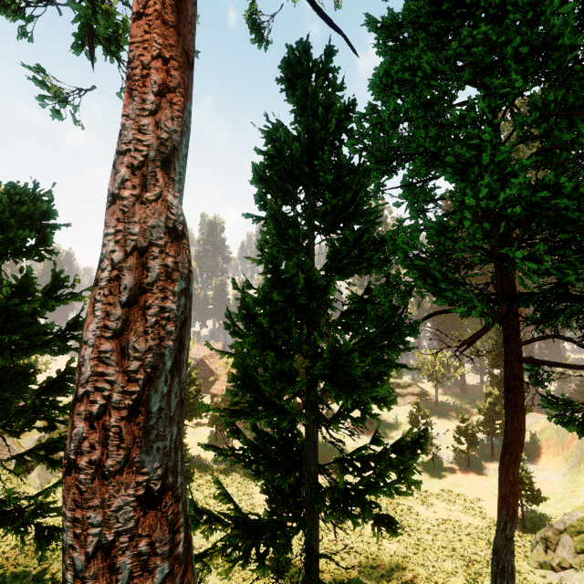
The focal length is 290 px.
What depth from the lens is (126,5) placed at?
1144 centimetres

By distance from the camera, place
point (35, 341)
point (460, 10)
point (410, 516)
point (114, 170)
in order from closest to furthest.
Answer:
point (114, 170) < point (460, 10) < point (35, 341) < point (410, 516)

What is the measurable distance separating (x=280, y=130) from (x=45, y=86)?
1195 cm

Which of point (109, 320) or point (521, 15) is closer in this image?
point (109, 320)

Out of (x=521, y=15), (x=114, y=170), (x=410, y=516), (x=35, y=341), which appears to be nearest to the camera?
(x=114, y=170)

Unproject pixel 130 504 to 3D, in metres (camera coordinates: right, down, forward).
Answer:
(-1.93, 2.52, 3.47)

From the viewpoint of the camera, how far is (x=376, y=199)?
14336 millimetres

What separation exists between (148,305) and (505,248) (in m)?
7.79

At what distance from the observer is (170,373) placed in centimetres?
403

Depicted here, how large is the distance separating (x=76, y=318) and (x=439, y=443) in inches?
1797

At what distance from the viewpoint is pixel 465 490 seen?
99.1ft

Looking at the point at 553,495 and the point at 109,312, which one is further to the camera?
the point at 553,495

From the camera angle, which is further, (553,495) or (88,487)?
(553,495)

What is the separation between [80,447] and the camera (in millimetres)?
3463

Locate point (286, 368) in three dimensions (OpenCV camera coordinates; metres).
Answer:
(-0.23, 2.89, 11.09)

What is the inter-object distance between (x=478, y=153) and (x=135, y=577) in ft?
31.4

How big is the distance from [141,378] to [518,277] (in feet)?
22.5

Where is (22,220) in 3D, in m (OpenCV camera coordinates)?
(-10.35, -2.75, 11.20)

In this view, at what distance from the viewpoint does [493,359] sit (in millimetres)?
39562

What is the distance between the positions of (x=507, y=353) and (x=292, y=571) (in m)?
19.9

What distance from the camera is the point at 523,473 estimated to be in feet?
79.6

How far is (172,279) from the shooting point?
423 centimetres

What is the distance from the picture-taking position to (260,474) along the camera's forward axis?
10094mm
